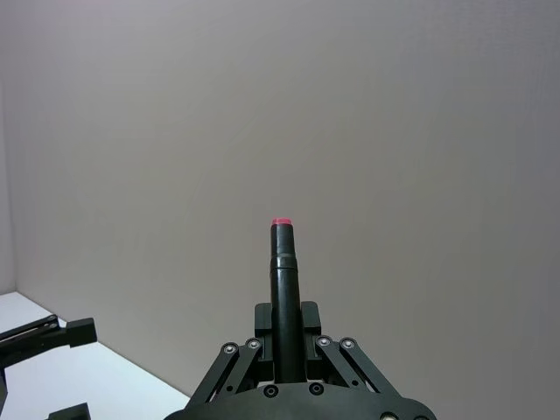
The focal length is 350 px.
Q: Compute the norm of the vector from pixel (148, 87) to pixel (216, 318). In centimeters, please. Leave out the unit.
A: 29.7
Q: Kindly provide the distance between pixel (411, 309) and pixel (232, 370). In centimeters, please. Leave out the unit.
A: 19.5
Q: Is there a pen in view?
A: Yep.
